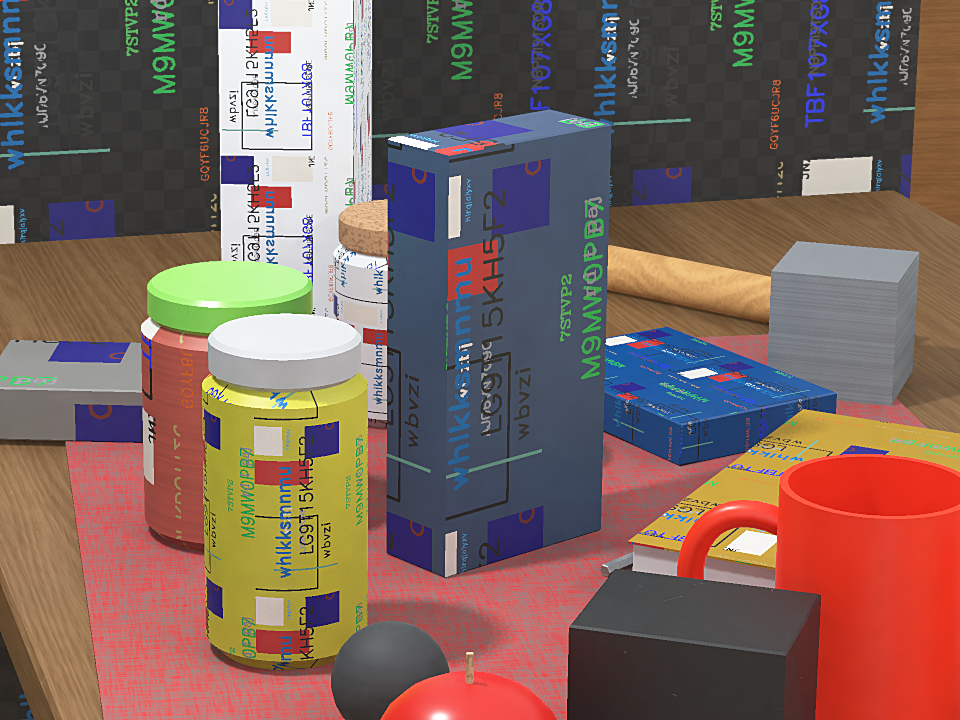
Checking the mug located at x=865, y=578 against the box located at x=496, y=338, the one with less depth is the mug.
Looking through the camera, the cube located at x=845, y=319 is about 1.45 m away.
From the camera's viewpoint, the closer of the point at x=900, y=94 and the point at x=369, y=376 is the point at x=369, y=376.
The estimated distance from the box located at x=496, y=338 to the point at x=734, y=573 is 0.14 m.
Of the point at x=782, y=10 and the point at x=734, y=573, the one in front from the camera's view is the point at x=734, y=573.
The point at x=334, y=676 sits 1.06 m from the camera.
